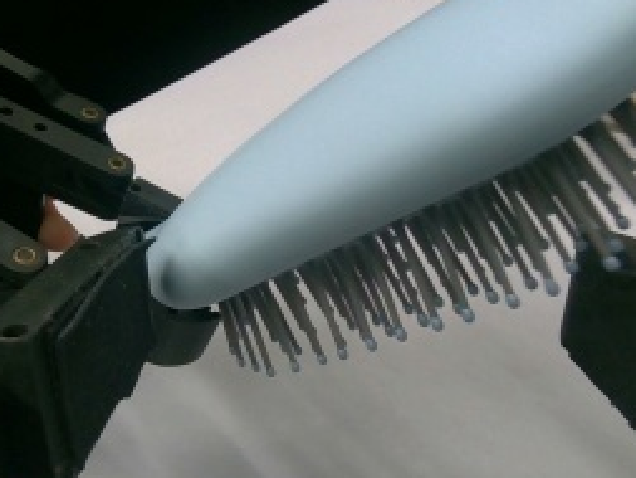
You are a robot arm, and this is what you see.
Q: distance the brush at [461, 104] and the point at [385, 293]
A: About 0.042 meters.
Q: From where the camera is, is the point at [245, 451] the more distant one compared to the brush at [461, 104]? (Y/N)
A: Y
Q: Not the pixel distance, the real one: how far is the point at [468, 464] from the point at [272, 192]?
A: Approximately 0.106 meters.
